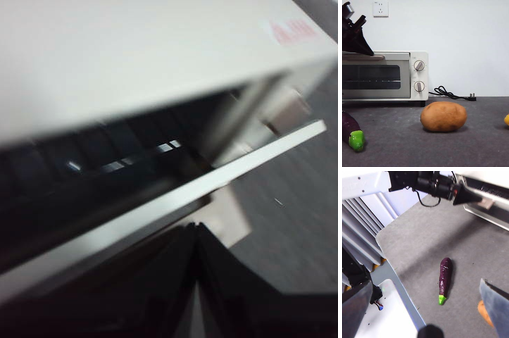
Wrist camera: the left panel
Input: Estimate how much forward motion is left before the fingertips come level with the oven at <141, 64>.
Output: 4.0 centimetres.
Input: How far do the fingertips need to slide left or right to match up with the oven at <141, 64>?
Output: 2.4 centimetres to the left.
